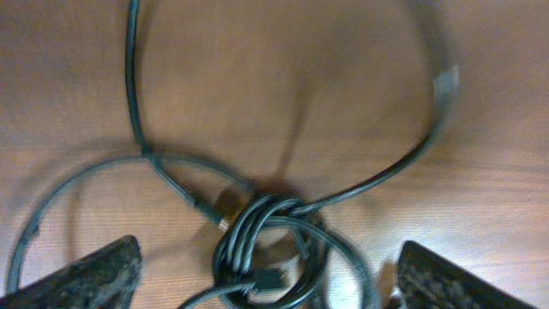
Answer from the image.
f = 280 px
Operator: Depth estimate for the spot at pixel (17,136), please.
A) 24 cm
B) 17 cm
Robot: B
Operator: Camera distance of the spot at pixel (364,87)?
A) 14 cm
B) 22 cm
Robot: B
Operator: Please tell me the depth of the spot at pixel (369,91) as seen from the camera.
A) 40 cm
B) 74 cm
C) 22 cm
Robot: C
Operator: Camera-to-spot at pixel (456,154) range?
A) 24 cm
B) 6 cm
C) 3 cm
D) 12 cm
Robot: A
